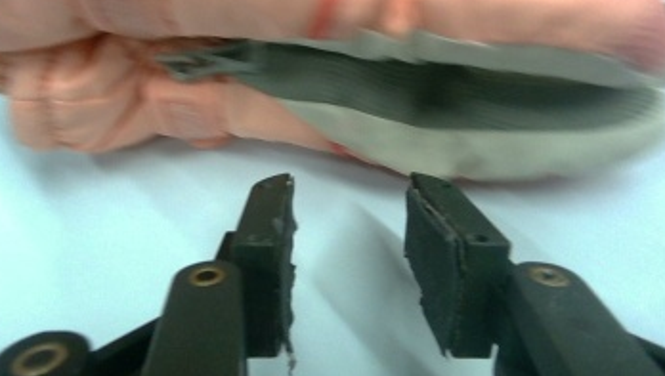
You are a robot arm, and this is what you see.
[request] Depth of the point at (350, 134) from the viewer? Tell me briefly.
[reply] Measured from the camera, the point at (350, 134) is 5.0in away.
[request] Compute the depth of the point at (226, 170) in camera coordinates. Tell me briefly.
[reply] The estimated depth of the point at (226, 170) from the camera is 5.8in.
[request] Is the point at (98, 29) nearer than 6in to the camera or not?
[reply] Yes
